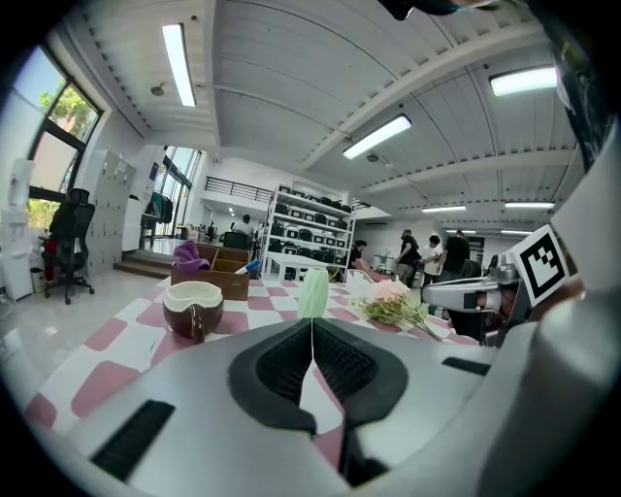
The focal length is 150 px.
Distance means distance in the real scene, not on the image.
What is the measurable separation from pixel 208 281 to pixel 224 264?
0.237ft

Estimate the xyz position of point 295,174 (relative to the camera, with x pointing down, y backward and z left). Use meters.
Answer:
(-1.734, -3.222, 0.346)

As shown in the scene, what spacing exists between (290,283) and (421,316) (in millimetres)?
455

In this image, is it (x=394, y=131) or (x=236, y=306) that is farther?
(x=394, y=131)

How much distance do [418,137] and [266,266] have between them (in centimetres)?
329.5

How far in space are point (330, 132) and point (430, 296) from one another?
2787 millimetres

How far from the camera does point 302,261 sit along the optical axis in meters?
1.773

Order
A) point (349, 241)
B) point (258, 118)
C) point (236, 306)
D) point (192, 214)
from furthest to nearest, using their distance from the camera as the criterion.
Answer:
point (192, 214) → point (349, 241) → point (258, 118) → point (236, 306)

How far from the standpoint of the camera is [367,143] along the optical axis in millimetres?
1746

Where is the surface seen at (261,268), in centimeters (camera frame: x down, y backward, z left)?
(37.9, -261.4, 89.8)

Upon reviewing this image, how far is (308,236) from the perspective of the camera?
3.026m

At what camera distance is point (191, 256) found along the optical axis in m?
0.291

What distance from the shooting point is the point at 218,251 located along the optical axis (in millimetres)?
390

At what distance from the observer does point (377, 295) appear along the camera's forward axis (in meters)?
0.366

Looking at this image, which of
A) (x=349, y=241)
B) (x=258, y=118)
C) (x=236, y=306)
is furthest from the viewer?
(x=349, y=241)

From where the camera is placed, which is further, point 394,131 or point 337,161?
point 337,161

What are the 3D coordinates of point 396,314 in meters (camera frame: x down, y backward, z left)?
(0.162, -0.312, -0.211)

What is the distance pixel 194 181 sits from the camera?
14.012ft

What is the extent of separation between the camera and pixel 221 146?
239.7 centimetres

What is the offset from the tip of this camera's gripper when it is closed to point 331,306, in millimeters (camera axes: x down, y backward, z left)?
(120, -305, -55)

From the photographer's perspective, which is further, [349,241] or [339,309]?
[349,241]

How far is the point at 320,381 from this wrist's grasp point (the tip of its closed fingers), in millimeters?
123

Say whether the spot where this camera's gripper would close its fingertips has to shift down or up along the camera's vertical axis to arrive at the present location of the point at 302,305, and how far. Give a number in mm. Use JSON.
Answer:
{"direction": "down", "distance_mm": 55}

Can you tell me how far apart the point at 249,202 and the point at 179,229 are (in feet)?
8.916

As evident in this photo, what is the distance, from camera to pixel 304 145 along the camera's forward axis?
8.277ft

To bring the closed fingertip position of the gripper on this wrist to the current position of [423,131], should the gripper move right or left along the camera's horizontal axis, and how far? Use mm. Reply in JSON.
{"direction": "right", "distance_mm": 1658}

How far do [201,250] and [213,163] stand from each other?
6138 mm
